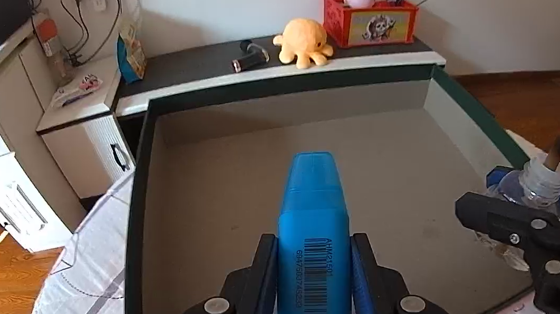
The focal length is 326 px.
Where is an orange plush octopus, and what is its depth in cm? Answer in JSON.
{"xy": [306, 44], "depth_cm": 101.7}
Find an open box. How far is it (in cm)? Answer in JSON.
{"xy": [265, 151], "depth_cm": 28.9}
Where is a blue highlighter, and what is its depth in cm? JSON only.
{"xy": [313, 236], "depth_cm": 10.4}
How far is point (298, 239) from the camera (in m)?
0.10
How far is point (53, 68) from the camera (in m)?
0.88
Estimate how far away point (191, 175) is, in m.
0.26
